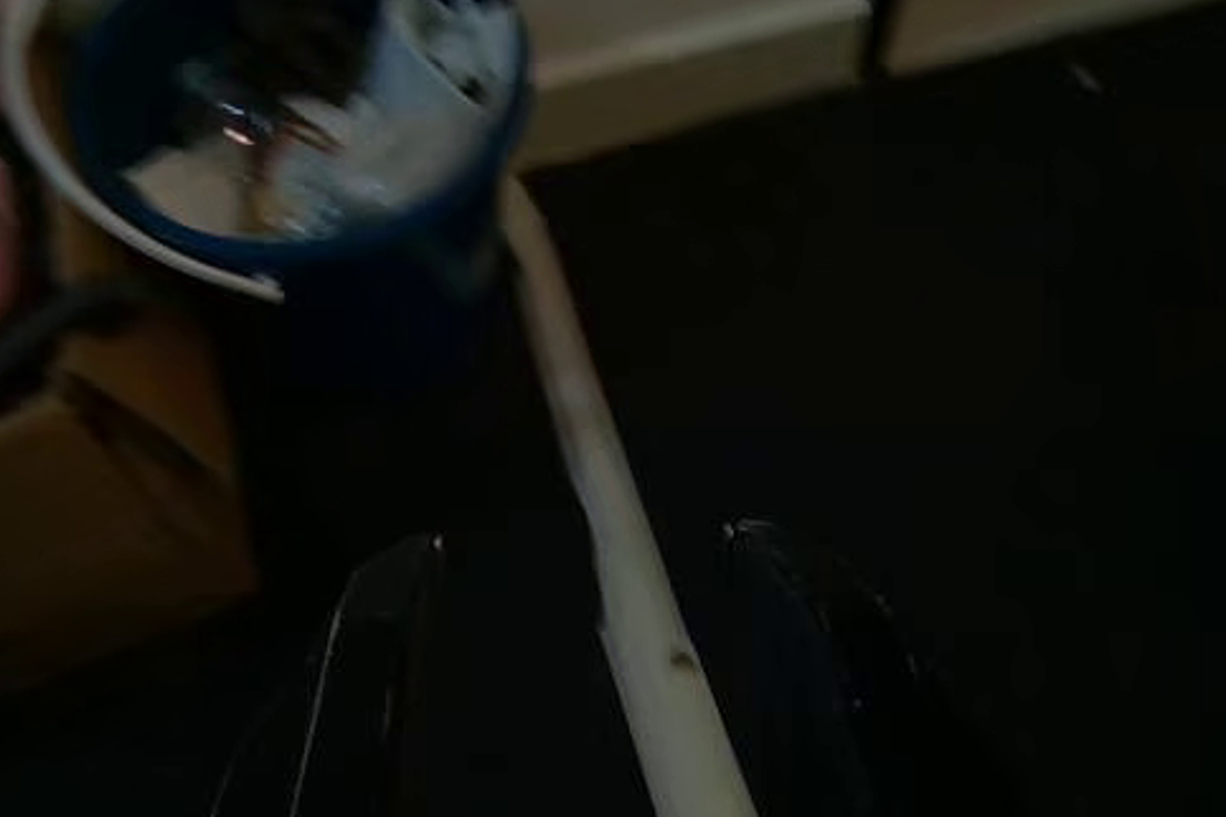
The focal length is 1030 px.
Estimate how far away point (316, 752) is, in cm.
7.2
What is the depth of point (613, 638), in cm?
77.9
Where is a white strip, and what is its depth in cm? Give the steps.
Pixel: (648, 686)
Edges: (599, 626), (677, 602)
Span in the image = √((677 - 599)² + (626 - 602)²) = 82 px
Actual span ≈ 6.1 cm
Distance from the camera = focal length · actual span / span in the image = 1030 · 6.1 / 82 = 76.6 cm
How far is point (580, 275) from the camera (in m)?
0.916
